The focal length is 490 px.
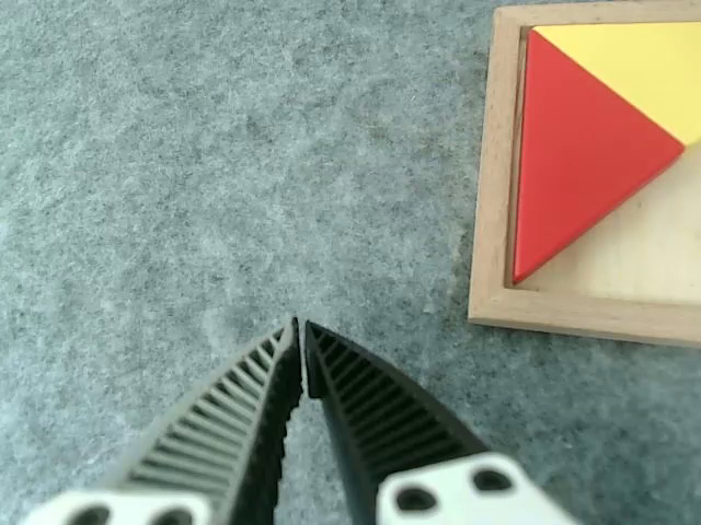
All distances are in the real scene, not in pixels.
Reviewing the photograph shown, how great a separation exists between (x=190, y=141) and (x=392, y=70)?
82 mm

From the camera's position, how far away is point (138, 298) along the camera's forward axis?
17.6 centimetres

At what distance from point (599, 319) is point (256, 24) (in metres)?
0.170

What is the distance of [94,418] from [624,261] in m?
0.174

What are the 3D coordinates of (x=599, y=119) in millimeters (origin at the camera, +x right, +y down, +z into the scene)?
(78, -45, 154)

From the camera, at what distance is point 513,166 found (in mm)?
158

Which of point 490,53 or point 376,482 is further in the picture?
point 490,53

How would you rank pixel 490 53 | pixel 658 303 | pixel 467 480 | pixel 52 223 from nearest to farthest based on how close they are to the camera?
pixel 467 480
pixel 658 303
pixel 490 53
pixel 52 223

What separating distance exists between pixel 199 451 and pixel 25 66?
0.223m

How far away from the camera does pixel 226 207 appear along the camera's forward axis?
0.590ft

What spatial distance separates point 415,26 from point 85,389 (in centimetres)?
17.6

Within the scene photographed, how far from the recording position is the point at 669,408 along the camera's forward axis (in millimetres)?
131

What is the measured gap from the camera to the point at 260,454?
0.293 feet

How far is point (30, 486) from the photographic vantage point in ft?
0.535

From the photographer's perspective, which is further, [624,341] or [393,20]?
[393,20]

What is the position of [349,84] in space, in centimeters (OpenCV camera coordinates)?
(0.1, -6.7, 18.4)

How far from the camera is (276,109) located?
0.618 feet

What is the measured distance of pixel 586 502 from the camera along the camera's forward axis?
0.129 m

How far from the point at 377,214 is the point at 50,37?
0.600ft

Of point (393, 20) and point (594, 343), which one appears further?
point (393, 20)

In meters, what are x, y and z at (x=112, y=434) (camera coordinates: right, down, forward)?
(-0.077, 0.055, 0.162)

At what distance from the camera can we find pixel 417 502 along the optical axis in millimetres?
75

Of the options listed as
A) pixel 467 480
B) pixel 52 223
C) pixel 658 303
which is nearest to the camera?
pixel 467 480
